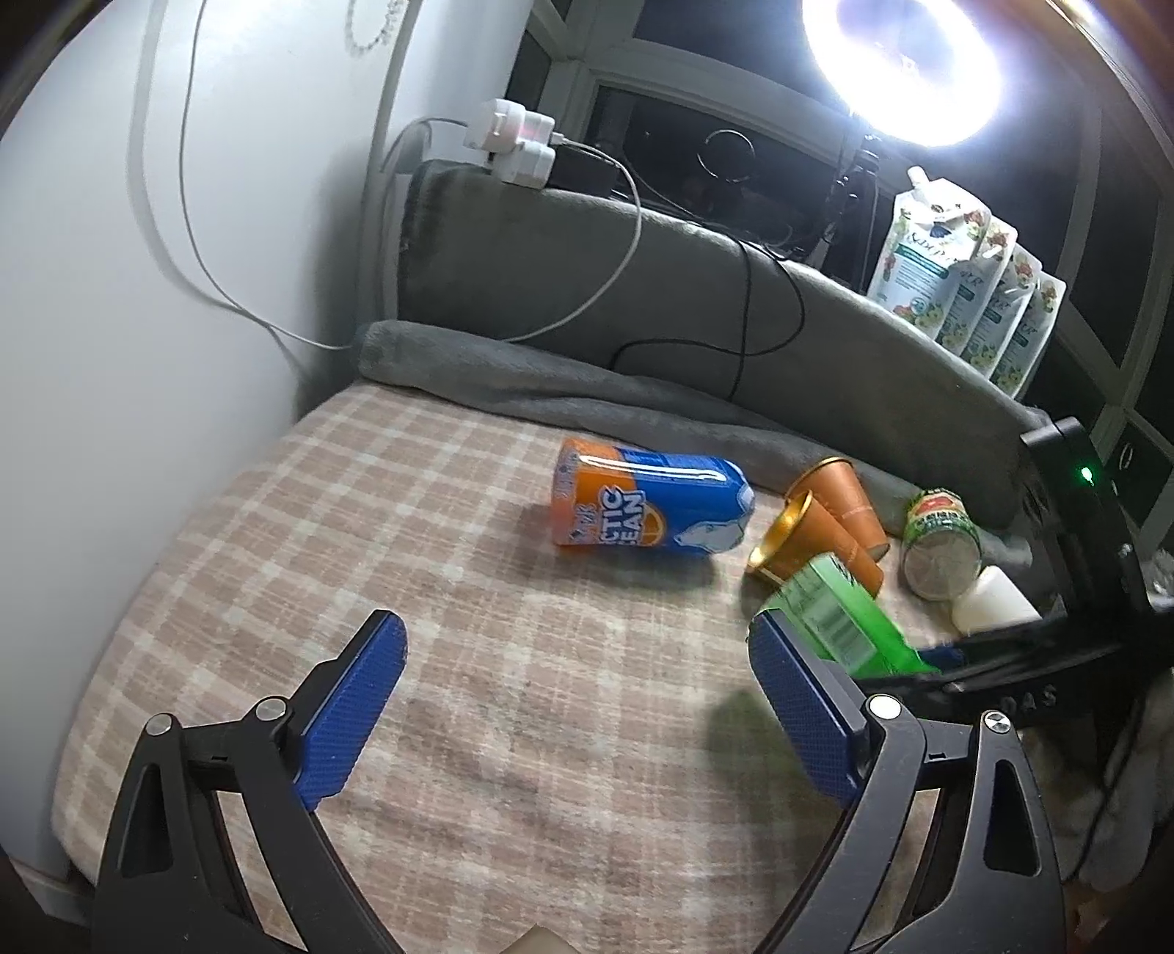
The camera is 20 cm above the bed.
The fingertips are 9 cm off the bed.
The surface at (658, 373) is 6 cm above the bed.
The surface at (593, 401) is 3 cm above the bed.
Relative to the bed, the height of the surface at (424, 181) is 18 cm.
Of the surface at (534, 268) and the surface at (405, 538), the surface at (534, 268) is higher.
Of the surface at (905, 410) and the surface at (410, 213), the surface at (410, 213) is higher.
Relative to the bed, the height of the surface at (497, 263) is 12 cm.
